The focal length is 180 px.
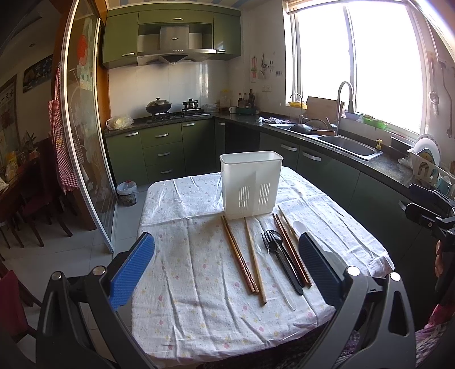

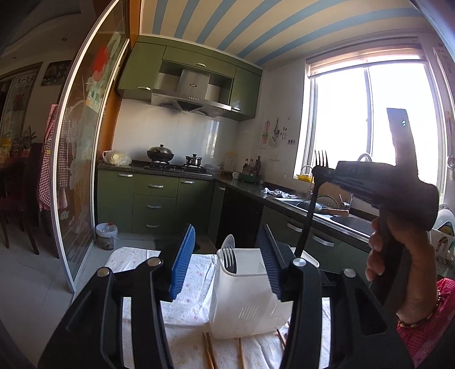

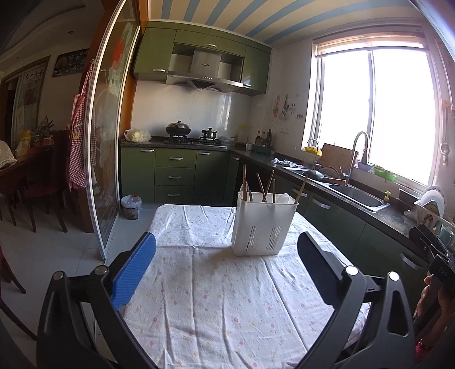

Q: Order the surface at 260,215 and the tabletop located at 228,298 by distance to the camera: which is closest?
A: tabletop located at 228,298
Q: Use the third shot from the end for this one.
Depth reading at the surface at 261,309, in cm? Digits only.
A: 23.4
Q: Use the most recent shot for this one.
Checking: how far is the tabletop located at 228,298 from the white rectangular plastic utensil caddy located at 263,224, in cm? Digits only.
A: 18.7
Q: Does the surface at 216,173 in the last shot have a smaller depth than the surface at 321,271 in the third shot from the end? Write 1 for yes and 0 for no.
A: 0
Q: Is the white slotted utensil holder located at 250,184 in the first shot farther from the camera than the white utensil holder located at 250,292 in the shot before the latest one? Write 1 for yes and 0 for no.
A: 1
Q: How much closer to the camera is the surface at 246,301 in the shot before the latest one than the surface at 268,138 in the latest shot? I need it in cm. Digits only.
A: 191.6
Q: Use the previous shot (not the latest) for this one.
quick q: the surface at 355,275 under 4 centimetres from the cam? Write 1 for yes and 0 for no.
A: 0
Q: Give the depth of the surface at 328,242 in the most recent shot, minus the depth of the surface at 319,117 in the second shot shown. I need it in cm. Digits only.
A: -98.6
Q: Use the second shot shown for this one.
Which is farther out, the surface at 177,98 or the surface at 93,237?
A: surface at 177,98
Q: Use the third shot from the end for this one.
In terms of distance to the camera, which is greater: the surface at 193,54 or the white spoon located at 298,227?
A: surface at 193,54
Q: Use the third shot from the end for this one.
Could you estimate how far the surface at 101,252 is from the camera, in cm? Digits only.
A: 109.9
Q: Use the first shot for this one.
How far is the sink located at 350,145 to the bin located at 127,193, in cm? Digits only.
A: 206.6
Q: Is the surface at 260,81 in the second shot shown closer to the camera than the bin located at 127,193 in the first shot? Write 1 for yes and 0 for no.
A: 0
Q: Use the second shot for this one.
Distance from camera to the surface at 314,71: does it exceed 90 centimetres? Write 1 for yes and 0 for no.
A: 1
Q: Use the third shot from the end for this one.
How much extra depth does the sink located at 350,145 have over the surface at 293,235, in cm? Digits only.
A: 59.8
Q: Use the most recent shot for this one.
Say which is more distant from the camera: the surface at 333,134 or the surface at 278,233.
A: surface at 333,134
